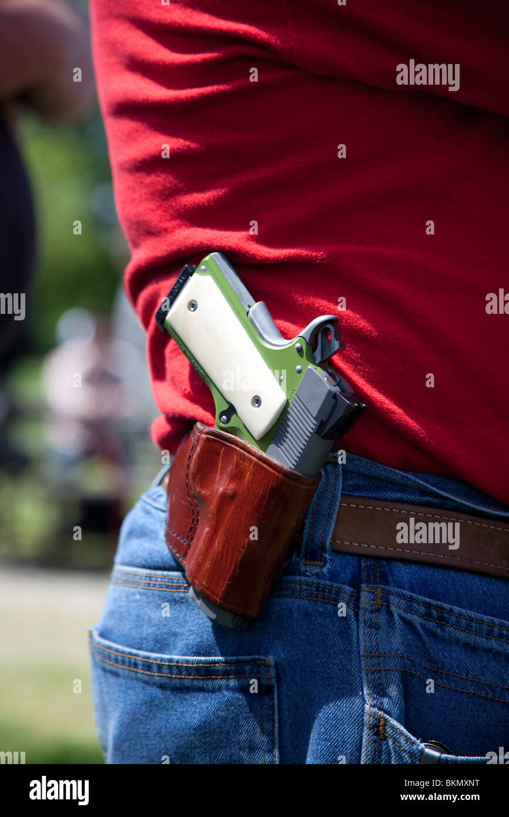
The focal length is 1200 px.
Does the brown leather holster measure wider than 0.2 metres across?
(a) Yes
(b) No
b
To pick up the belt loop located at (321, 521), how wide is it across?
0.017 metres
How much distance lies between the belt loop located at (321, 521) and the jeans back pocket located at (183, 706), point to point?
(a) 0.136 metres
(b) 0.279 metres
a
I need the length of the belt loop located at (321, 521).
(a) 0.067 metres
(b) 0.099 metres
a
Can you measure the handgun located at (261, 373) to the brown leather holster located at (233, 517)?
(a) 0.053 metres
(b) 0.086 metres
b
